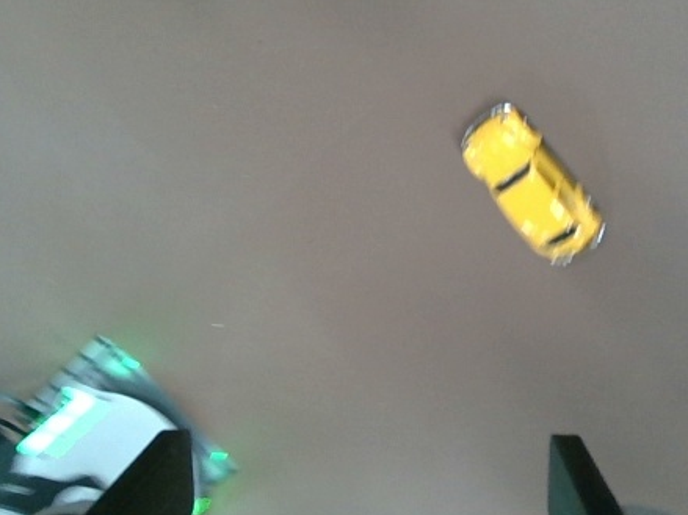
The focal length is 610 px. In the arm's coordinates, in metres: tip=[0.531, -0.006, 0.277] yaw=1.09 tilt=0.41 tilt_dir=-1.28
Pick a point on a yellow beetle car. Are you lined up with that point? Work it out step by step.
Yellow beetle car: pixel (535, 191)
Going straight down, the gripper lands at: (512, 175)
Error right in the image ~ 0.015 m
Error up in the image ~ -0.009 m
Image right, in the arm's axes = (cos(yaw), sin(yaw)) = (cos(1.09), sin(1.09)) = (0.462, 0.887)
Image up, in the arm's axes = (-sin(yaw), cos(yaw)) = (-0.887, 0.462)
Move = error right * image right + error up * image up = 0.015 * (0.462, 0.887) + (-0.009) * (-0.887, 0.462) = (0.015, 0.009) m
New position = tip + move = (0.531, -0.006) + (0.015, 0.009) = (0.546, 0.003) m
Length of the move = sqrt(0.015**2 + 0.009**2) = 0.017 m
Lined up (within 0.02 m)? 0.017 < 0.02, so yes
